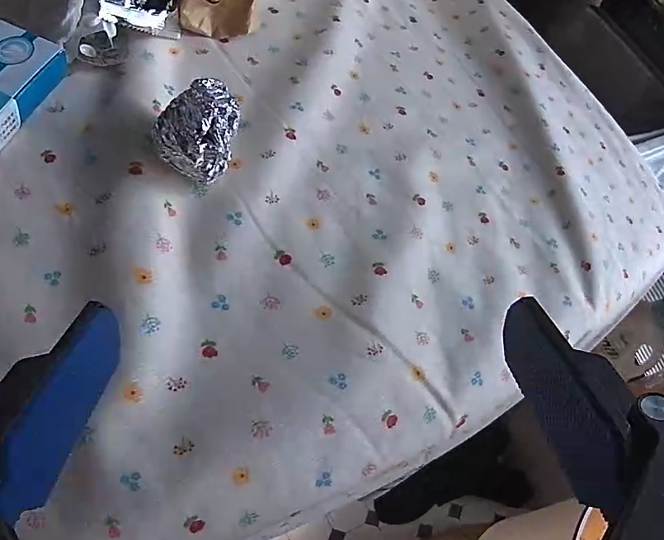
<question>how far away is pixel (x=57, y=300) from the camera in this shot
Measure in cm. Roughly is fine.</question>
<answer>18 cm.</answer>
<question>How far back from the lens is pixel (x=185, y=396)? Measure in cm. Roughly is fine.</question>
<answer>18 cm.</answer>
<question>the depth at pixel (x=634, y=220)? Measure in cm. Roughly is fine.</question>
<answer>35 cm.</answer>
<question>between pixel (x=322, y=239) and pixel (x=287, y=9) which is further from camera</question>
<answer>Pixel (x=287, y=9).</answer>
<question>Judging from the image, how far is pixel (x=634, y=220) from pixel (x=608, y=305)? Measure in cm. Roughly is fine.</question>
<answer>10 cm.</answer>
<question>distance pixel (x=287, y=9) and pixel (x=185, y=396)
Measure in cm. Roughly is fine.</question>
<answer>28 cm.</answer>
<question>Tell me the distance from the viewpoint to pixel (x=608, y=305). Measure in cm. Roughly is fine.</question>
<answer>30 cm.</answer>
